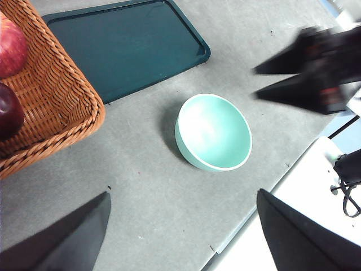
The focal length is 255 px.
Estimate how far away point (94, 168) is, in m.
0.33
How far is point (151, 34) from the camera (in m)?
0.46
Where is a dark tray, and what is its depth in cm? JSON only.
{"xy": [124, 47], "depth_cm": 42.4}
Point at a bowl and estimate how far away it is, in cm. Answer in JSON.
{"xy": [214, 133], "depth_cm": 43.3}
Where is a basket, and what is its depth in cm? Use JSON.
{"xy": [57, 113], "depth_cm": 32.6}
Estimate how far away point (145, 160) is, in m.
0.36
